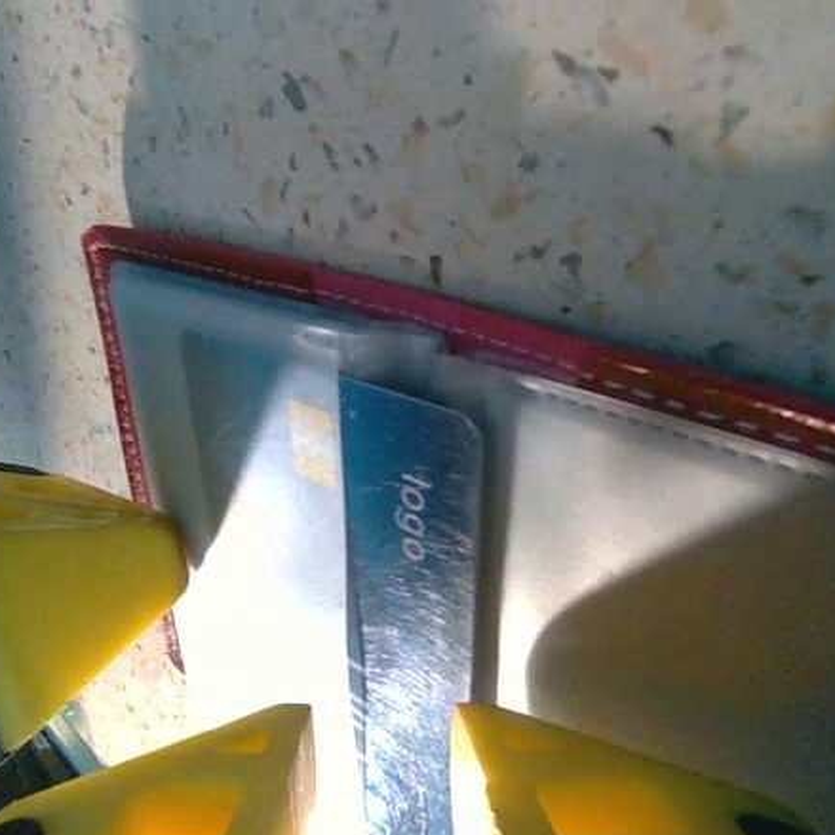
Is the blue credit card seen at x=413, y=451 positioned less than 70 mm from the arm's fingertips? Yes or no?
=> yes
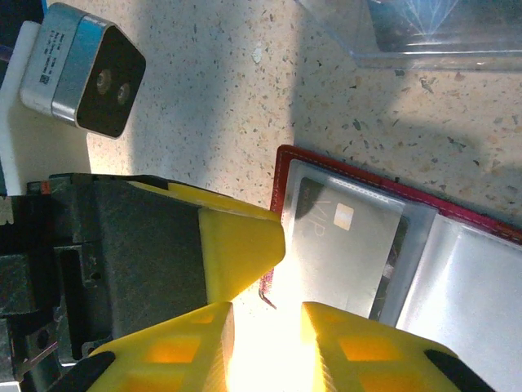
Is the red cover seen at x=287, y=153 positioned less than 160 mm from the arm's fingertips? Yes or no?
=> yes
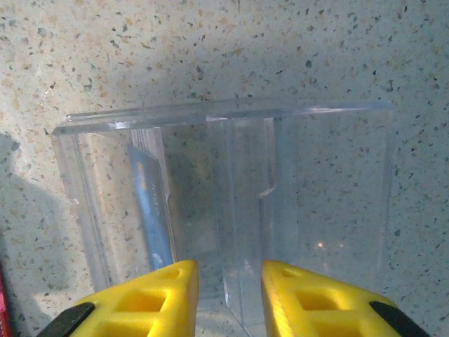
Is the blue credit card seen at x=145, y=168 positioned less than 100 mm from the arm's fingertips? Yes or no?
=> yes
